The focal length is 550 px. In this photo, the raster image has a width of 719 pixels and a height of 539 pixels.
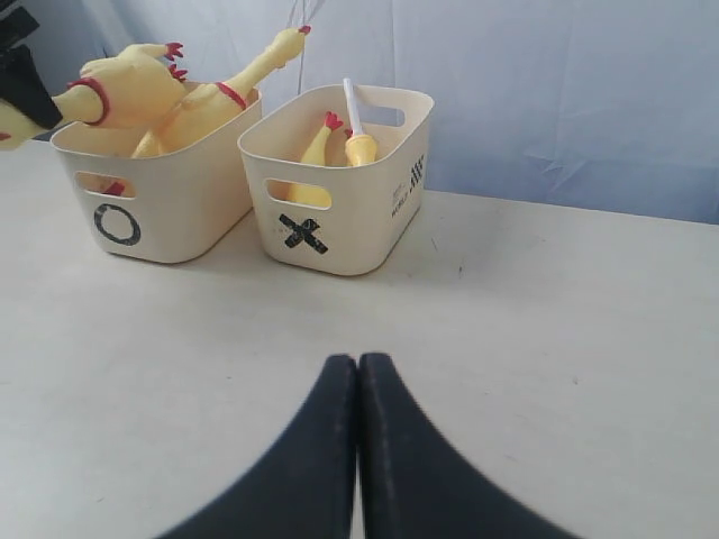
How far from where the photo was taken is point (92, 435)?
0.47 metres

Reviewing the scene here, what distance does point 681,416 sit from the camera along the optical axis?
0.46m

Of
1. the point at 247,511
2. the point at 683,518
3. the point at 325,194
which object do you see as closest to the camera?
the point at 247,511

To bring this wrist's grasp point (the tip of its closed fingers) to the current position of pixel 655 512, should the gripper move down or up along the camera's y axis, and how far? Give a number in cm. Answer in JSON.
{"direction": "down", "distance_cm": 15.6}

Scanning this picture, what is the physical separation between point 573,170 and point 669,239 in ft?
0.70

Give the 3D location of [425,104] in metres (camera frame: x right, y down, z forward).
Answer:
(0.084, -0.177, 0.696)

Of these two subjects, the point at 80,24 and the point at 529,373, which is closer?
the point at 529,373

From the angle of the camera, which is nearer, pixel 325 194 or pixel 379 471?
pixel 379 471

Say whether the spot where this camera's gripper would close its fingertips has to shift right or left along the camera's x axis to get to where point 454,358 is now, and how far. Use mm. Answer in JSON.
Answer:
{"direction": "right", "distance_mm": 92}

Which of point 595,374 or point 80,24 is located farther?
point 80,24

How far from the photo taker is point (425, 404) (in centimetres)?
47.9

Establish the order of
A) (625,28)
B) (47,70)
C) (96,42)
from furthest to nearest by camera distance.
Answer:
(47,70) → (96,42) → (625,28)

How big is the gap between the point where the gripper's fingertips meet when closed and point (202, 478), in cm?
36.3

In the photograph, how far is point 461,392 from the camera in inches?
19.21

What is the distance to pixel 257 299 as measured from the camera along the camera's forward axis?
60.8 cm

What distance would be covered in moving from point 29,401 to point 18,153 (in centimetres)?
63.6

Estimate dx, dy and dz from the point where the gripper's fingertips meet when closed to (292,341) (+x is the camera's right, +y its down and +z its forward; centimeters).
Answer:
(-6.4, 6.4, 43.0)

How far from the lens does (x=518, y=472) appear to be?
423 mm

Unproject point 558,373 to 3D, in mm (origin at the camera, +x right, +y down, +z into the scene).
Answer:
(181, 115, 503)

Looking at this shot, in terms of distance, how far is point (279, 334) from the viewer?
56.1cm

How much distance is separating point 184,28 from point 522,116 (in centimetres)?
60.2

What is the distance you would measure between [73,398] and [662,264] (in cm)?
62.5

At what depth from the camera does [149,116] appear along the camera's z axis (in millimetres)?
633

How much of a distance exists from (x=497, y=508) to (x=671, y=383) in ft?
1.65

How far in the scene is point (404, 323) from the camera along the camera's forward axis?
566mm

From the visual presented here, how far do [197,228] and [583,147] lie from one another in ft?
1.86

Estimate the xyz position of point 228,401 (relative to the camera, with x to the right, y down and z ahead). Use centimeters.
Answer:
(-11.4, 13.8, 49.2)
